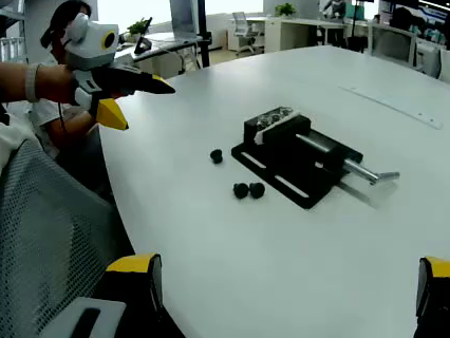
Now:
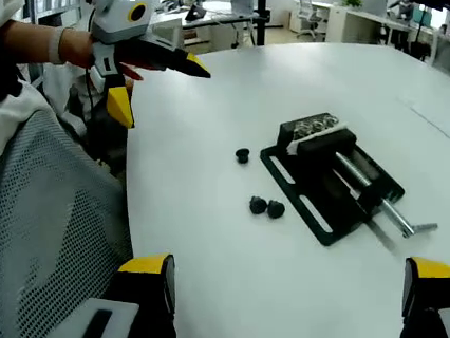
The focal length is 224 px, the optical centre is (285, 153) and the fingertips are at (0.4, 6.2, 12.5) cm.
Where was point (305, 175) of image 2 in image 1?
[274, 160]
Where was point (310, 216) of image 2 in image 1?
[287, 189]
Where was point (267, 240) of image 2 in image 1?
[256, 215]
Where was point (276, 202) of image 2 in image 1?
[256, 183]
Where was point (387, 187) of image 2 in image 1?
[345, 150]
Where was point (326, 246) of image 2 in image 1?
[307, 209]
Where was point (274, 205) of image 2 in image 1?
[254, 186]
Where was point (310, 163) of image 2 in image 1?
[275, 147]
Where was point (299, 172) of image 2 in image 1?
[268, 159]
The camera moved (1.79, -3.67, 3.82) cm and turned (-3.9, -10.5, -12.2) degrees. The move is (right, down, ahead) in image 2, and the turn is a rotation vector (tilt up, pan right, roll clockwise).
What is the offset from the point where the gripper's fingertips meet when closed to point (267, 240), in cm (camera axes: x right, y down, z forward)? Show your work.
Same point in image 1: (256, 215)
Lens distortion: small
Without the rotation = (256, 215) rotated by (3.9, 10.5, 12.2) degrees = (287, 195)
Disparity in y = 195 − 240 = -45 px
Pixels from centre = 195 − 153 = 42 px
Depth = (focal length × move down − pixels from centre × move ahead) / disparity = (224 × (-3.67) − 42 × 3.82) / (-45) = (-822.08 − 160.44) / (-45) = -982.52 / (-45) = 21.8 cm
Right of the camera ≈ -1.8 cm
Down from the camera ≈ 9.0 cm
From the fingertips = (right, down, depth) − fingertips = (-1.8, 9.0, 21.8) − (0.4, 6.2, 12.5) = (-2.2, 2.8, 9.3) cm
Between the fingers? no
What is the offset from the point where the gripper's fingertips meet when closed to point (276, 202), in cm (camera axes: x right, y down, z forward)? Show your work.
Same point in image 1: (256, 183)
Lens distortion: small
Without the rotation = (256, 183) rotated by (3.9, 10.5, 12.2) degrees = (293, 165)
Disparity in y = 165 − 202 = -37 px
Pixels from centre = 165 − 153 = 12 px
Depth = (focal length × move down − pixels from centre × move ahead) / disparity = (224 × (-3.67) − 12 × 3.82) / (-37) = (-822.08 − 45.84) / (-37) = -867.92 / (-37) = 23.5 cm
Right of the camera = (x − centre x) × depth / focal length = (276 − 285) × 23.5 / 224 = -0.9 cm
Down from the camera = (y − centre y) × depth / focal length = (202 − 153) × 23.5 / 224 = 5.1 cm
From the fingertips = (right, down, depth) − fingertips = (-0.9, 5.1, 23.5) − (0.4, 6.2, 12.5) = (-1.3, -1.1, 11.0) cm
Between the fingers? no
